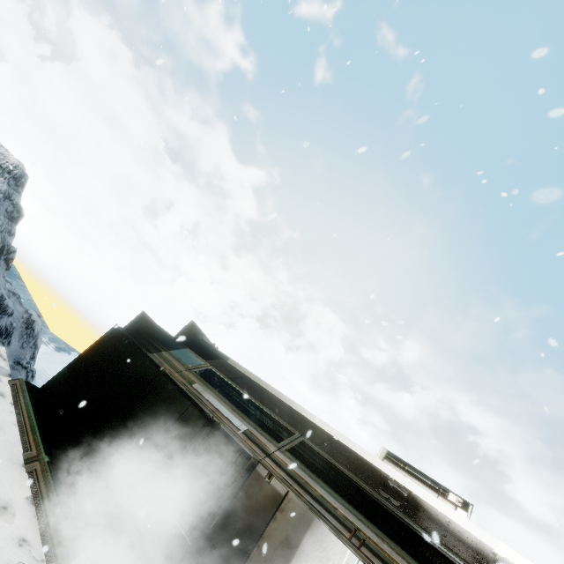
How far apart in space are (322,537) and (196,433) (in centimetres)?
312

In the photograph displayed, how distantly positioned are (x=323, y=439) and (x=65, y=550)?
5.32m

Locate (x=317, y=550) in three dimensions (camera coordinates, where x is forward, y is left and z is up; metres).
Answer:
(3.57, -0.45, -3.39)

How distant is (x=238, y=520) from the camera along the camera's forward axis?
4645 mm

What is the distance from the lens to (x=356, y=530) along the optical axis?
4.11 m

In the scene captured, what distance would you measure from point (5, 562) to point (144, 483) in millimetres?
1922

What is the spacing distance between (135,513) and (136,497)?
0.25 m

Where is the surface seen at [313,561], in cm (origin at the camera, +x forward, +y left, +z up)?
(350, -39, -347)

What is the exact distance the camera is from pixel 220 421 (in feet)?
20.0

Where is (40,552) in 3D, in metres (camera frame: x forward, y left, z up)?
(4.26, 3.66, -4.08)

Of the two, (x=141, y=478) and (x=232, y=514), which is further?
(x=141, y=478)

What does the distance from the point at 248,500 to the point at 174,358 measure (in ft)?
15.7

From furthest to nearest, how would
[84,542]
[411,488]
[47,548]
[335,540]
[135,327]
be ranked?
[135,327] > [411,488] > [84,542] > [47,548] > [335,540]

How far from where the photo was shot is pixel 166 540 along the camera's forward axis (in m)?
4.57

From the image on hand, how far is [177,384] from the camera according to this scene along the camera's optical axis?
22.6ft

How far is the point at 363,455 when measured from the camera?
7.25m

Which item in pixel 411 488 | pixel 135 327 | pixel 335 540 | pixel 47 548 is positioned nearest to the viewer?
pixel 335 540

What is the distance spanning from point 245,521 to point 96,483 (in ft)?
11.0

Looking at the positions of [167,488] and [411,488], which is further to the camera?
[411,488]

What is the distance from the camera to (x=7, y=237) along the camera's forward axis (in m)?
10.8

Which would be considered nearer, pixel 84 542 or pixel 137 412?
pixel 84 542

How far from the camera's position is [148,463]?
18.5 ft

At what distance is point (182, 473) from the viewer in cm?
527
